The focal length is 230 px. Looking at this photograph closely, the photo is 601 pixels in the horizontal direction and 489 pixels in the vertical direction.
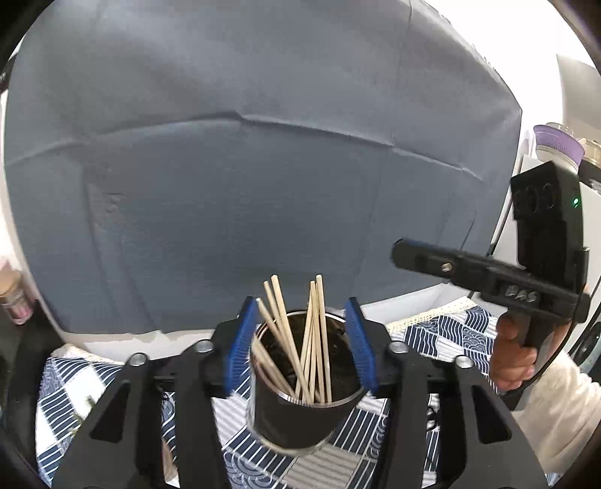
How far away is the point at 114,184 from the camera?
18.6 centimetres

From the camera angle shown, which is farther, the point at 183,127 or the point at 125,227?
the point at 125,227

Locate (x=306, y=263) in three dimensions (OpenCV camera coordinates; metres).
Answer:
(0.010, 0.026, 0.329)

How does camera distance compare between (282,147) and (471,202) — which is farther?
(471,202)

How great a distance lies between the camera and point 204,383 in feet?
0.21

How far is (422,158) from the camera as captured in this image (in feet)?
1.01

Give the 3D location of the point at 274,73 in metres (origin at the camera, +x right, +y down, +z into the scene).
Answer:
(-0.026, -0.180, 0.191)

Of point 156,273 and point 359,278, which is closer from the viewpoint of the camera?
point 156,273

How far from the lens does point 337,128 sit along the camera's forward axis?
0.804ft

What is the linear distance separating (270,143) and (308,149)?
1.78 inches

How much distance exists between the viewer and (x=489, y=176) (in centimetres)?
40.3

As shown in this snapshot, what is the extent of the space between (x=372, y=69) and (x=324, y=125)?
0.11 meters

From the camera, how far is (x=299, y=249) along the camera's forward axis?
313 millimetres

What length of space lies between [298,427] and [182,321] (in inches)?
9.63

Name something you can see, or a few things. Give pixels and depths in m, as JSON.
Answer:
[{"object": "blue-and-white patterned cloth", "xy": [432, 339], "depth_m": 0.376}, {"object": "dark cylindrical metal cup", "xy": [301, 414], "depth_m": 0.128}]

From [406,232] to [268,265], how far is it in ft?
0.80

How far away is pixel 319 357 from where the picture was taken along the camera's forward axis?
19.4 centimetres

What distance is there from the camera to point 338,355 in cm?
20.2
